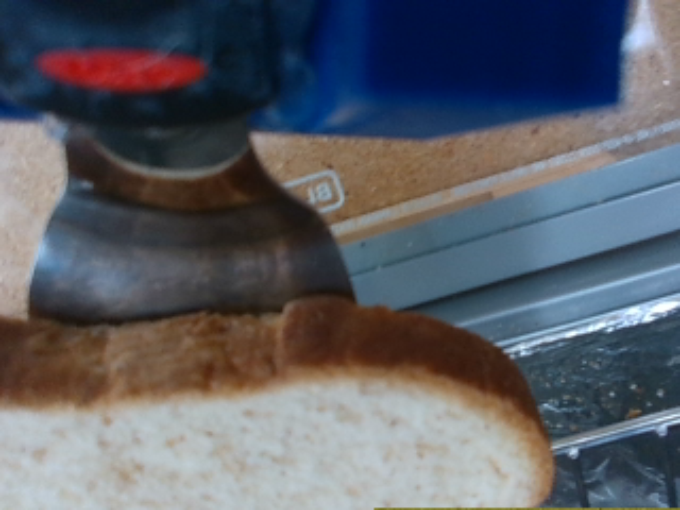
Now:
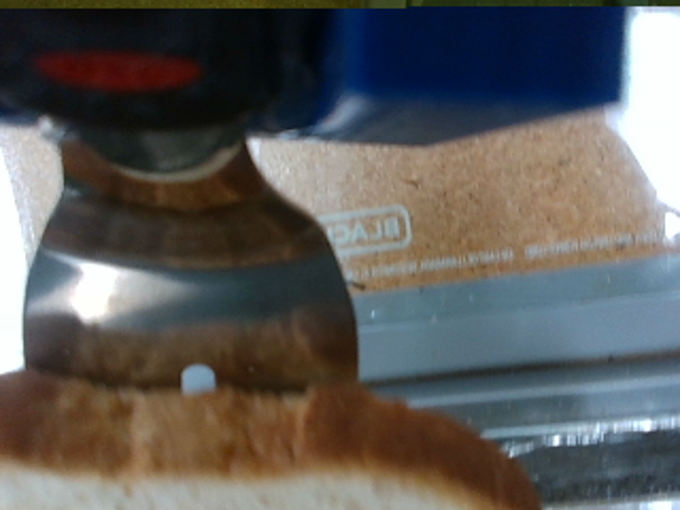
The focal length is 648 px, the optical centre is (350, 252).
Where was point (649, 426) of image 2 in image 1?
[575, 335]
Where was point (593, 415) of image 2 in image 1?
[528, 336]
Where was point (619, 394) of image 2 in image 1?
[548, 314]
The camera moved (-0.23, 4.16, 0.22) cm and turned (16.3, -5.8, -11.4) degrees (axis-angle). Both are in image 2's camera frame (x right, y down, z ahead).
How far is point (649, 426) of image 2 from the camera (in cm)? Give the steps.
In image 1: (575, 335)
Lens distortion: small
Without the rotation = (575, 335) rotated by (-16.3, 5.8, 11.4) degrees = (633, 601)
Parallax in y = 601 - 426 = 175 px
Pixels from centre = 601 - 252 = 349 px
Depth = (focal length * move down - pixels from centre * move ahead) / parallax = (648 * 4.16 - 349 * 0.22) / 175 = (2695.68 - 76.78) / 175 = 2618.9 / 175 = 15.0 cm
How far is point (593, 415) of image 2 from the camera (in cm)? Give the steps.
In image 1: (528, 336)
Lens distortion: small
Without the rotation = (528, 336) rotated by (-16.3, 5.8, 11.4) degrees = (578, 589)
Parallax in y = 589 - 415 = 174 px
Pixels from centre = 589 - 252 = 337 px
Depth = (focal length * move down - pixels from centre * move ahead) / parallax = (648 * 4.16 - 337 * 0.22) / 174 = (2695.68 - 74.14) / 174 = 2621.54 / 174 = 15.1 cm
